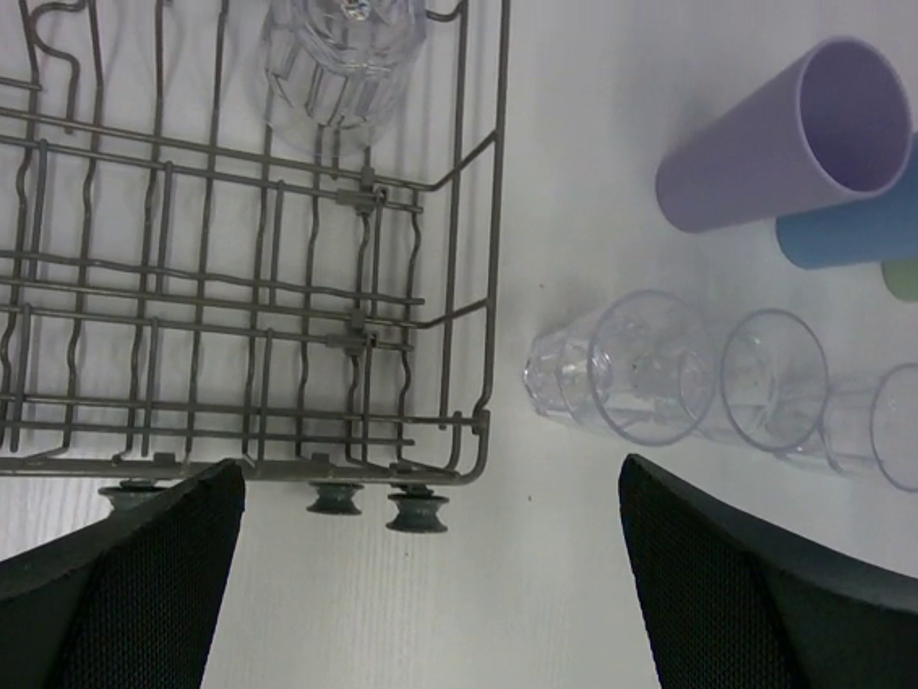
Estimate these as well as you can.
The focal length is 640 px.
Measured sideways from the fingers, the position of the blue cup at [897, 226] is 11.6 inches right.
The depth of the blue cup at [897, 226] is 15.6 inches.
